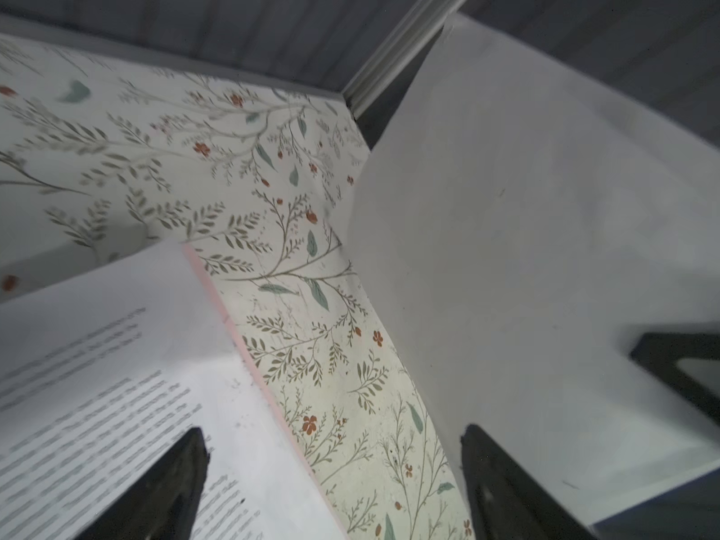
> Identify the one closer to the camera: the surface at (295, 120) or the surface at (153, 96). Use a full sentence.
Between the surface at (295, 120) and the surface at (153, 96), the one that comes first in depth is the surface at (153, 96).
> Tell me the distance from the camera to the surface at (99, 153). I need it in inches. Use a full sentence.
In camera coordinates, the surface at (99, 153) has a depth of 8.0 inches.
> What depth would a depth sensor at the camera report for the surface at (4, 412), in inches? Use a full sentence.
Judging by eye, the surface at (4, 412) is 4.7 inches from the camera.
> how far away is the surface at (153, 96) from the surface at (99, 153)
I need it in inches. Use a full sentence.
The direct distance between the surface at (99, 153) and the surface at (153, 96) works out to 3.2 inches.
